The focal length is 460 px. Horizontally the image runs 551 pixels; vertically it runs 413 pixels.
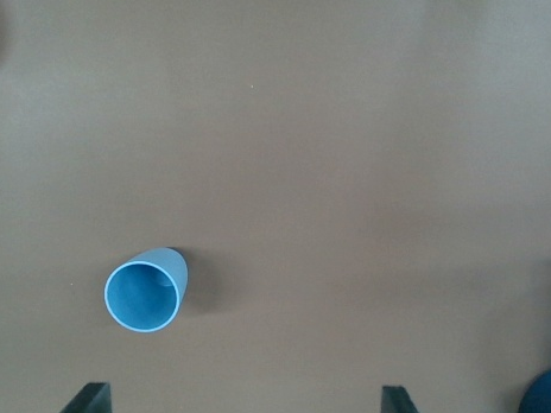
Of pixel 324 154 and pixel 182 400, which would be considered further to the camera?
pixel 182 400

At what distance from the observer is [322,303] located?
58.0cm

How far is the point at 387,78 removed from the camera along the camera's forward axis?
1.761 ft

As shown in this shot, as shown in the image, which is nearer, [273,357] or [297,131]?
[297,131]

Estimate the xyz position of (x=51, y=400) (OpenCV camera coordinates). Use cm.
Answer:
(-30.1, 26.1, 60.5)

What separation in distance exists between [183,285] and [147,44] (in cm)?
27.7

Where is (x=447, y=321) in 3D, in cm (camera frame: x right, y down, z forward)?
(22.1, 14.8, 58.2)

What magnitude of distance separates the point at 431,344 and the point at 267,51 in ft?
1.374

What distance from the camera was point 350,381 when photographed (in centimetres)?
59.6

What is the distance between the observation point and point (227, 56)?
535 mm

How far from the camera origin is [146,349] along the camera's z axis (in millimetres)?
592

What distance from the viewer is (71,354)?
59.4cm

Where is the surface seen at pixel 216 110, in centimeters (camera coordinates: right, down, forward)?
(-6.9, -11.1, 54.4)

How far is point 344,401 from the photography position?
0.601 meters

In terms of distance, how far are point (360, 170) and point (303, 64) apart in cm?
13.9

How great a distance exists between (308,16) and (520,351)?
19.69 inches

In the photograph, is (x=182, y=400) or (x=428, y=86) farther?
(x=182, y=400)

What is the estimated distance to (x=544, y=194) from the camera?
555 mm

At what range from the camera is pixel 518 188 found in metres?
0.555

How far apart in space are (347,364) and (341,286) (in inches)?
4.28

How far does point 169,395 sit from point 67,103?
39.1 centimetres
